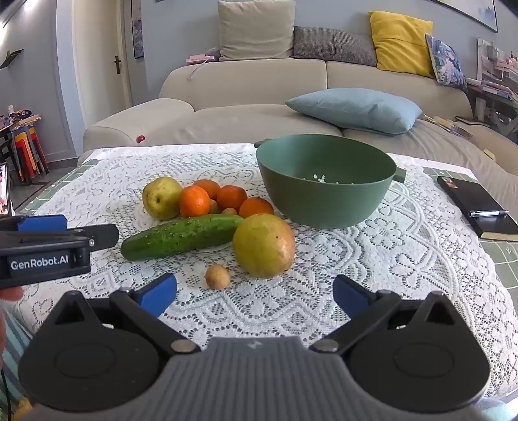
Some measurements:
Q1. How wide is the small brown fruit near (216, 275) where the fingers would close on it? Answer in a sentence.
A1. Measured across, the small brown fruit near (216, 275) comes to 2.4 cm.

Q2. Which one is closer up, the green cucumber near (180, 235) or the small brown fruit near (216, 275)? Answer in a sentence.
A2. Between the green cucumber near (180, 235) and the small brown fruit near (216, 275), the one that comes first in depth is the small brown fruit.

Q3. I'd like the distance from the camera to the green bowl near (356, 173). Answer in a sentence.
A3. The distance from the camera to the green bowl near (356, 173) is 37.8 cm.

